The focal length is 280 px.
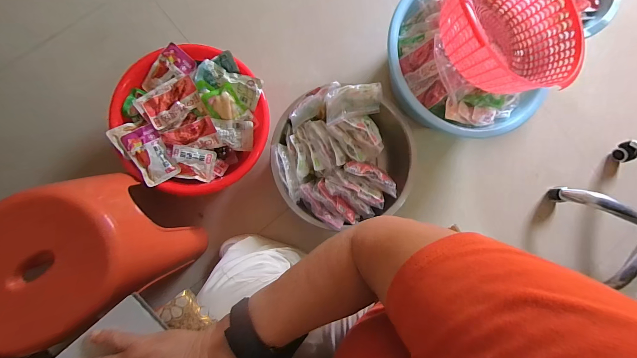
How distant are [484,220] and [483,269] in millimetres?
832

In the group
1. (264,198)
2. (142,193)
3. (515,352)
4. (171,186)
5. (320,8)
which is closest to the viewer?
(515,352)

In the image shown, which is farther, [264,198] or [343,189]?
[264,198]

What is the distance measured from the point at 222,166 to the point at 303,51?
43.1 centimetres

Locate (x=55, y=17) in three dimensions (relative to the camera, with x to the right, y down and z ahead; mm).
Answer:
(-737, -453, 795)

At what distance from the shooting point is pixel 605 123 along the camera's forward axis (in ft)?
3.060

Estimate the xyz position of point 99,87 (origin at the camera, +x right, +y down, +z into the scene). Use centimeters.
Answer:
(-77.7, -32.6, 100.4)

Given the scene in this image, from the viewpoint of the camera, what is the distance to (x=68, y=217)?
0.727 metres

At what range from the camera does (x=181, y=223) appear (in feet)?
2.402

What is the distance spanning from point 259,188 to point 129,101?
43.7 cm

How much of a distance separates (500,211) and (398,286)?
850 mm

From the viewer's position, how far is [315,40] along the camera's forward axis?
86.9cm

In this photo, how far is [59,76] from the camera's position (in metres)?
0.839

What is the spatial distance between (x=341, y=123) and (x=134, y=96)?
0.491 metres

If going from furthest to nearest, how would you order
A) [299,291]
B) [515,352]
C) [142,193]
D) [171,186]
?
[171,186] > [142,193] > [299,291] > [515,352]

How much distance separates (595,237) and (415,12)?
917mm

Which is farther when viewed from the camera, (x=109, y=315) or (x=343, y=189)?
(x=343, y=189)

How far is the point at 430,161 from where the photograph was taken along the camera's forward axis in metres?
0.870

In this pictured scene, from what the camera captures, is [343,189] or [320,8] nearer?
[343,189]

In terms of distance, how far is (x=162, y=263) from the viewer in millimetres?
593

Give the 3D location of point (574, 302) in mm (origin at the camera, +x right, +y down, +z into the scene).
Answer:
(113, 54, 125)

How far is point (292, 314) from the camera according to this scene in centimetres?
26.8

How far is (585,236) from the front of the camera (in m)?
0.916
